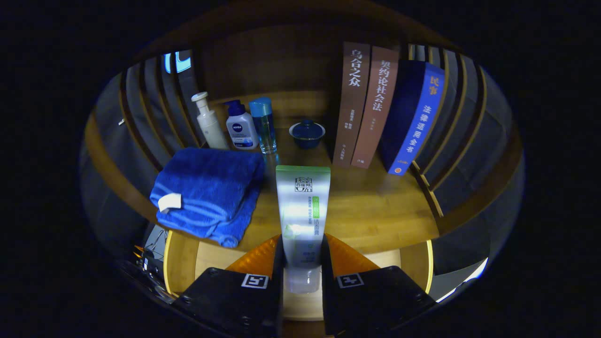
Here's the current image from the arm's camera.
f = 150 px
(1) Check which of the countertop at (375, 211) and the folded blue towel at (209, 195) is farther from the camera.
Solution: The countertop
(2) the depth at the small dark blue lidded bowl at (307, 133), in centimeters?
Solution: ~30.5 cm
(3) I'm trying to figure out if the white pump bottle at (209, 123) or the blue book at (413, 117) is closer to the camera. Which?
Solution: The blue book
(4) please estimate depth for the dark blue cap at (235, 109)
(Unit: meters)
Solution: ~0.267 m
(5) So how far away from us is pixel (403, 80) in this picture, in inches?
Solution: ~6.7 in
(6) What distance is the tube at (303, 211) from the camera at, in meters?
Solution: ~0.113 m
